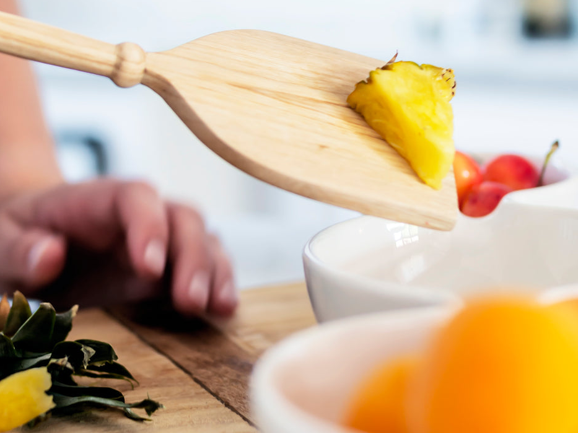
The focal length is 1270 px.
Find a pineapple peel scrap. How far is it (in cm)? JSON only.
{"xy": [20, 354], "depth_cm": 62.9}
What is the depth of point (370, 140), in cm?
67.6
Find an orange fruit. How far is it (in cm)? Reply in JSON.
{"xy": [382, 400], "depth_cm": 45.7}
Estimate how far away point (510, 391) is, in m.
0.422
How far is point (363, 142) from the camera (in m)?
0.671
